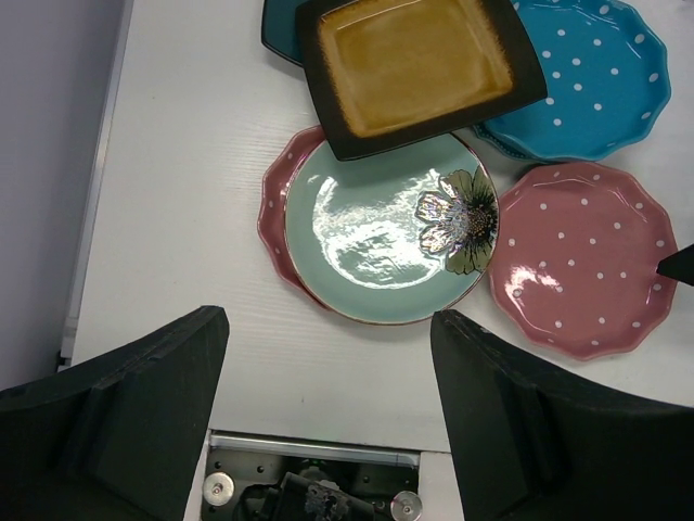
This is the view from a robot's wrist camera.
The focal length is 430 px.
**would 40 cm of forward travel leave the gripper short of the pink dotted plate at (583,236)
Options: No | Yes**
No

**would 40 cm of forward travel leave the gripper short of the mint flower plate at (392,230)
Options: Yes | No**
No

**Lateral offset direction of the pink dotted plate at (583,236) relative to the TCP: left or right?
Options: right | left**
right

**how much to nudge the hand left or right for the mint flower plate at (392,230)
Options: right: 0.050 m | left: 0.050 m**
right: 0.050 m

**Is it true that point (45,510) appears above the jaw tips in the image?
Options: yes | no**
no

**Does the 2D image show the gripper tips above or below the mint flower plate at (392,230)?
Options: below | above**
below

